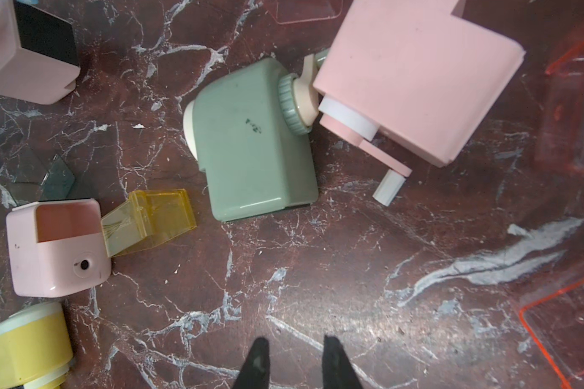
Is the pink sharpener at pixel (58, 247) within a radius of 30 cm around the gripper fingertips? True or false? True.
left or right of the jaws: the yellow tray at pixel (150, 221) Left.
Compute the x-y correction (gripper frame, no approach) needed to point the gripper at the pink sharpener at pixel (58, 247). 202 mm to the left; 61 mm down.
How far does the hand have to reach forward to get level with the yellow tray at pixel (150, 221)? 110 mm.
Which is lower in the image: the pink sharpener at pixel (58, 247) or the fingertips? The fingertips.
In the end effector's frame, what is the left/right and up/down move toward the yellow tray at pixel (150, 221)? 105 mm to the left; 22 mm down.
